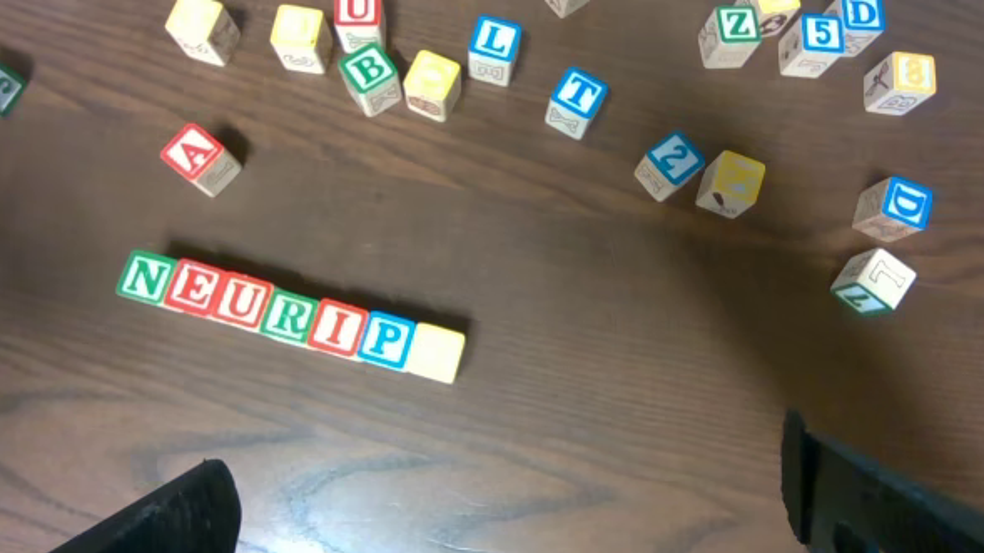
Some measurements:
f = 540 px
In the pointing direction, the distance still to close between the jaws and the block at <874, 283> is 25 centimetres.
Horizontally, the ball-picture cube at <674, 159> is offset from the gripper to the right.
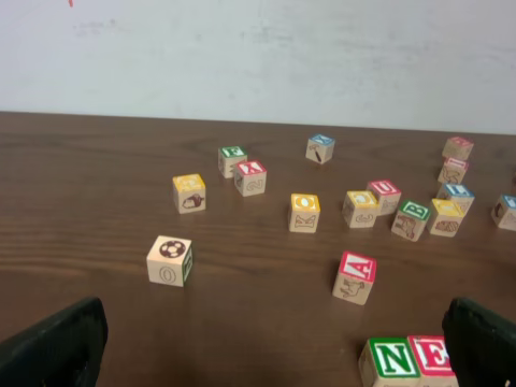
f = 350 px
In the pointing direction, the distance still to close between the jaws and the block at <170, 256> is 16 centimetres.
Horizontally, the cube at <189, 186> is offset from the gripper to the left.
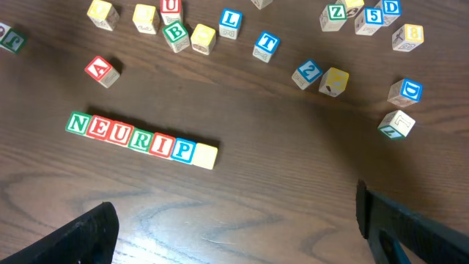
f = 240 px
In the pointing direction, the distance still to close between the jaws and the block at <398, 123> is 25 centimetres.
Horizontally, the block at <398, 123> is offset from the gripper to the right.
